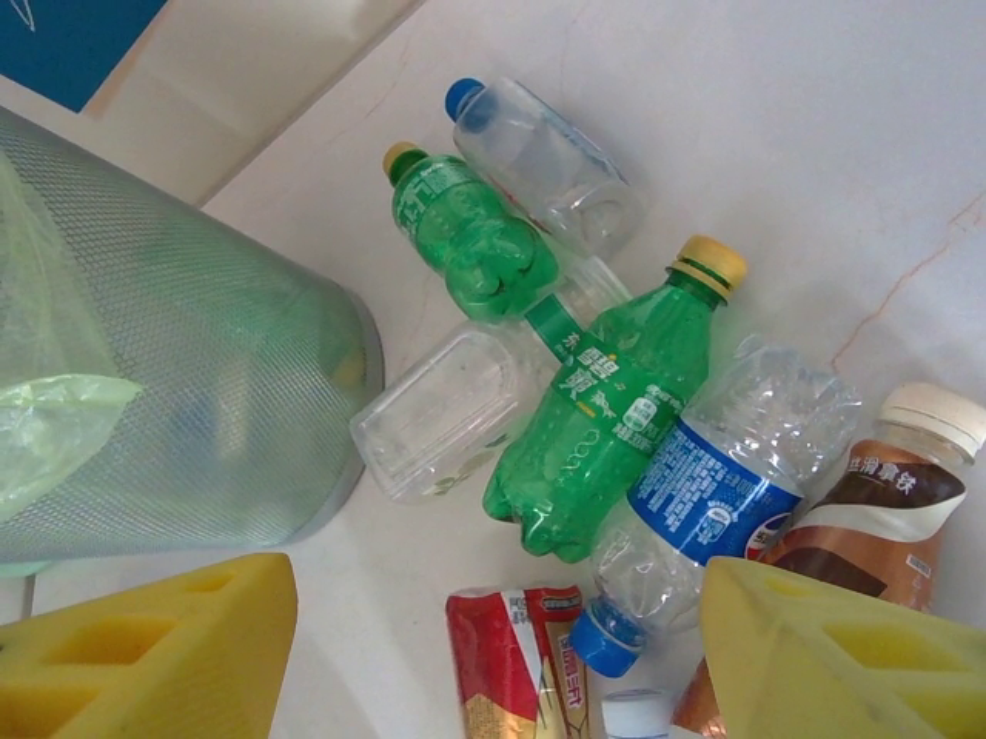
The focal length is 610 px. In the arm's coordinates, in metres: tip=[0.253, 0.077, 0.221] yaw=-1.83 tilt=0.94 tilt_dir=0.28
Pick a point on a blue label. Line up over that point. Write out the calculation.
Blue label: pixel (697, 496)
Going straight down, the gripper lands at: (778, 571)
Gap right in the image ≈ -0.015 m
Gap up in the image ≈ 0.028 m
Image right, in the arm's axes = (cos(yaw), sin(yaw)) = (cos(-1.83), sin(-1.83)) = (-0.256, -0.967)
Image up, in the arm's axes = (-sin(yaw), cos(yaw)) = (0.967, -0.256)
Move = gap right · image right + gap up · image up = -0.015 · (-0.256, -0.967) + 0.028 · (0.967, -0.256) = (0.031, 0.007) m
Goal = tip + move = (0.253, 0.077) + (0.031, 0.007) = (0.284, 0.084) m
Distance to move = √(0.031² + 0.007²) = 0.032 m
Lined up before the move (within 0.02 m)? 0.032 ≥ 0.02, so no
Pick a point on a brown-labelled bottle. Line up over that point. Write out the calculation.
Brown-labelled bottle: pixel (868, 539)
Going straight down, the gripper lands at: (778, 571)
Gap right in the image ≈ 0.038 m
Gap up in the image ≈ 0.011 m
Image right, in the arm's axes = (cos(yaw), sin(yaw)) = (cos(-1.83), sin(-1.83)) = (-0.256, -0.967)
Image up, in the arm's axes = (-sin(yaw), cos(yaw)) = (0.967, -0.256)
Move = gap right · image right + gap up · image up = 0.038 · (-0.256, -0.967) + 0.011 · (0.967, -0.256) = (0.001, -0.040) m
Goal = tip + move = (0.253, 0.077) + (0.001, -0.040) = (0.254, 0.037) m
Distance to move = √(0.001² + (-0.040)²) = 0.040 m
Lined up before the move (within 0.02 m)? 0.040 ≥ 0.02, so no
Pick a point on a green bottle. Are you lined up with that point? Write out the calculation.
Green bottle: pixel (638, 365)
Going straight down, the gripper lands at: (778, 571)
Gap right in the image ≈ -0.033 m
Gap up in the image ≈ 0.083 m
Image right, in the arm's axes = (cos(yaw), sin(yaw)) = (cos(-1.83), sin(-1.83)) = (-0.256, -0.967)
Image up, in the arm's axes = (-sin(yaw), cos(yaw)) = (0.967, -0.256)
Move = gap right · image right + gap up · image up = -0.033 · (-0.256, -0.967) + 0.083 · (0.967, -0.256) = (0.089, 0.011) m
Goal = tip + move = (0.253, 0.077) + (0.089, 0.011) = (0.342, 0.088) m
Distance to move = √(0.089² + 0.011²) = 0.090 m
Lined up (within 0.02 m)? 0.090 ≥ 0.02, so no
